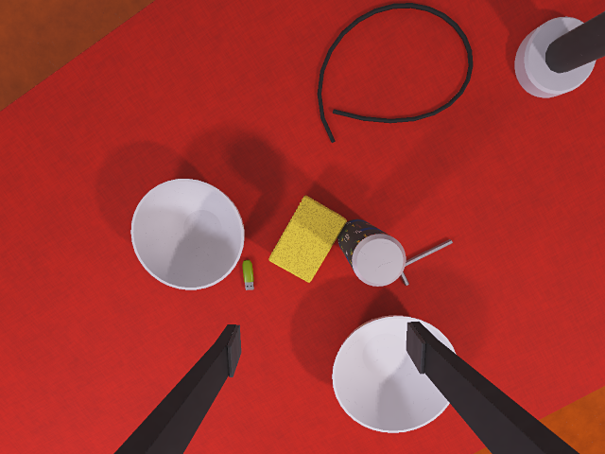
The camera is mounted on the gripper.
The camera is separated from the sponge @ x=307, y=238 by thirty-eight centimetres.
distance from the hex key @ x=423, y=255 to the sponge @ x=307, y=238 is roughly seventeen centimetres
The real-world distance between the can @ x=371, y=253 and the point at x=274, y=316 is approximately twenty-one centimetres.
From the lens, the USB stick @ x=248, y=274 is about forty-two centimetres away.
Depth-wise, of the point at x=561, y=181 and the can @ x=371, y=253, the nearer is the can @ x=371, y=253.
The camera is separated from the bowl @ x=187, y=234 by forty-two centimetres.
